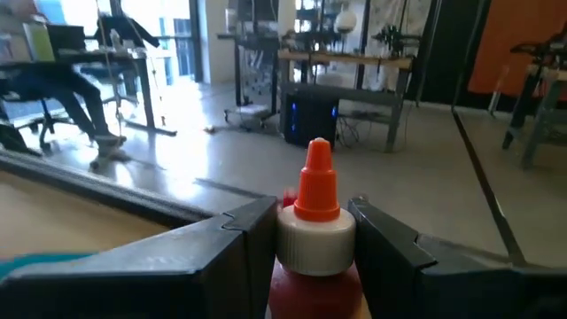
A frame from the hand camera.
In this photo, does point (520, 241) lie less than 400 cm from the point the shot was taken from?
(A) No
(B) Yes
(B)
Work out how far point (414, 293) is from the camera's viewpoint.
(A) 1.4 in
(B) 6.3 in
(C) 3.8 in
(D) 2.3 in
(D)
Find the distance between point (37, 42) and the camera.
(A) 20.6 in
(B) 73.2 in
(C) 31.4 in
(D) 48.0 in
(B)
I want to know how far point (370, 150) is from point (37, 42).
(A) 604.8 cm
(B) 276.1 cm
(B)
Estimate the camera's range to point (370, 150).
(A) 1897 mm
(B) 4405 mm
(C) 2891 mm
(C)
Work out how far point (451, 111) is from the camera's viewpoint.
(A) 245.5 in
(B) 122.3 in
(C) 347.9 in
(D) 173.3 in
(D)
